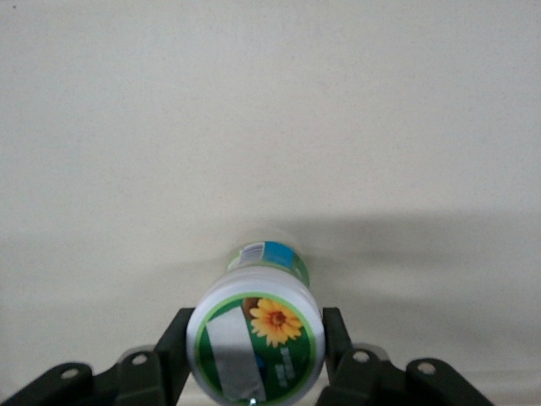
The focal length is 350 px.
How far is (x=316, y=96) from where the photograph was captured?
0.671 feet

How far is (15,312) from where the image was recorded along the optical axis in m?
0.232

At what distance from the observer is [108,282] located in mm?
226

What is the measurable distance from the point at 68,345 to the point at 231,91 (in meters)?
0.193

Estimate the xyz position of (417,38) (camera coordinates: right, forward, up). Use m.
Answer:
(0.084, 0.197, 0.095)

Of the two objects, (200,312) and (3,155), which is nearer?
(200,312)

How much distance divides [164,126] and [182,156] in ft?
0.069

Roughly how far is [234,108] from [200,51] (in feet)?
0.125

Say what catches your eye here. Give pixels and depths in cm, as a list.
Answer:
- green gum (256, 345): 13.1 cm

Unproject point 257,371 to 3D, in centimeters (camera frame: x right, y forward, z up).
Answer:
(-0.5, 13.1, -6.3)

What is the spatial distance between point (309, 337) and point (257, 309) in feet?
0.071

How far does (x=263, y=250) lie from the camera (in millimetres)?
192

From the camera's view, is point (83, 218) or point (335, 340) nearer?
point (335, 340)

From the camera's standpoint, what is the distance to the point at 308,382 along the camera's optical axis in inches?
5.17

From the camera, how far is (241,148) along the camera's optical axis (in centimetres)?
21.1

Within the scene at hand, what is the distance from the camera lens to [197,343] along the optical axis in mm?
132

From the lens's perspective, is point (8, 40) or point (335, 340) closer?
point (335, 340)

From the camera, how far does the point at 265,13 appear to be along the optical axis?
0.660ft
